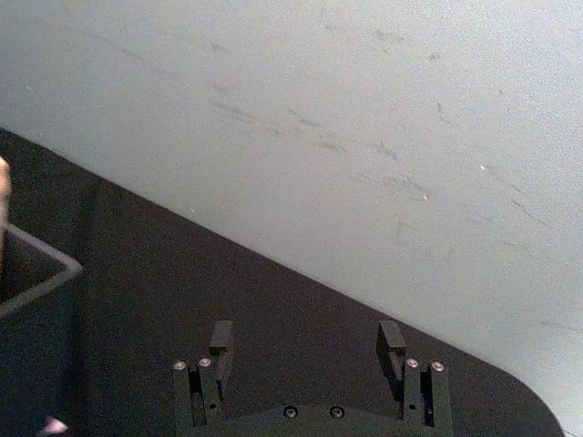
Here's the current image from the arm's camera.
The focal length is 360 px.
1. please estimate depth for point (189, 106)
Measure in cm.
Around 43.9cm.
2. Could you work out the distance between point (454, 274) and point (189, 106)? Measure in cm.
Around 37.4cm.
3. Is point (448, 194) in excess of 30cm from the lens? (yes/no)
Yes.
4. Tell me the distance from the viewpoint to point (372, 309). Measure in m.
Around 0.443m.
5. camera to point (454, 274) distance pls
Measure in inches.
Around 16.2in.
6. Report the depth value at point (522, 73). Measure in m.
Around 0.324m.
